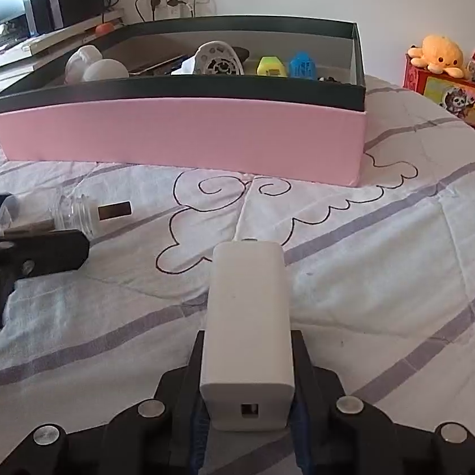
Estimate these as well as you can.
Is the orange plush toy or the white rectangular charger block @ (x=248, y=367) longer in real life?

the orange plush toy

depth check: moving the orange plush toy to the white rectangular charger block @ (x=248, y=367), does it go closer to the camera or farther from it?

closer

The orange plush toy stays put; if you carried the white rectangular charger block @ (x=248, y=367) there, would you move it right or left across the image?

right

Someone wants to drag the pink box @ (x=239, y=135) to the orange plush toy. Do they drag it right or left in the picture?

right

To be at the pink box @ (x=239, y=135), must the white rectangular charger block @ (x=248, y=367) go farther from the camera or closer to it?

farther

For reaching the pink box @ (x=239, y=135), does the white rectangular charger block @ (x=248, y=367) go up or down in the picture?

up

